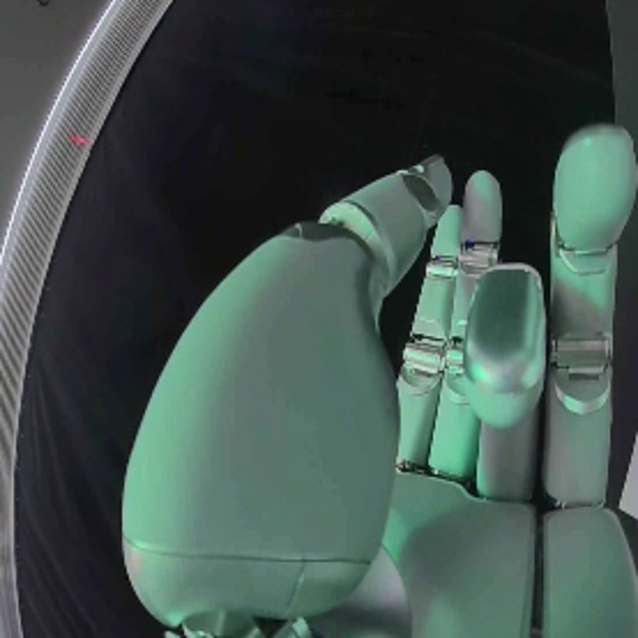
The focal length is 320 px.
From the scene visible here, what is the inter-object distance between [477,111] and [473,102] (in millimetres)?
21

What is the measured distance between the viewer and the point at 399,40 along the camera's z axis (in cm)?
59.6

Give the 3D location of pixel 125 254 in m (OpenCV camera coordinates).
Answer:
(-0.559, -0.136, 0.805)

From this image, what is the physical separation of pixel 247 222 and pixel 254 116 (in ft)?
0.750

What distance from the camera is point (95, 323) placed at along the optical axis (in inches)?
32.39

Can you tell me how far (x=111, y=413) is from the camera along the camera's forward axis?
770 mm

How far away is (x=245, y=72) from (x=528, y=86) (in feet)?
2.327

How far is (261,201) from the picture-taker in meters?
0.664

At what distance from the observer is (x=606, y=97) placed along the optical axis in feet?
1.478

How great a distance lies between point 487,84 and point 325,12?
46.0 cm

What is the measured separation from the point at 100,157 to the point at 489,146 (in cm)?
122.1

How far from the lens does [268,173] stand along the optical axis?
0.666 metres

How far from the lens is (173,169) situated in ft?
2.542

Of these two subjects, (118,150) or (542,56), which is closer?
(542,56)

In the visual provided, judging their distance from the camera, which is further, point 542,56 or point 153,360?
point 153,360

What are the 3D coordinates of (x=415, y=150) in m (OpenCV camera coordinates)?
(0.187, -0.267, 0.558)

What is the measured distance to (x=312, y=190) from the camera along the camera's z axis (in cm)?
62.4

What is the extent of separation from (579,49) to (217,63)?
973mm

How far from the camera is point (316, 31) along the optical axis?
67.4 centimetres

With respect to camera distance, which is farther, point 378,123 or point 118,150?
point 118,150

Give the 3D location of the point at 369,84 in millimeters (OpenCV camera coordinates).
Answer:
(102, -418, 607)
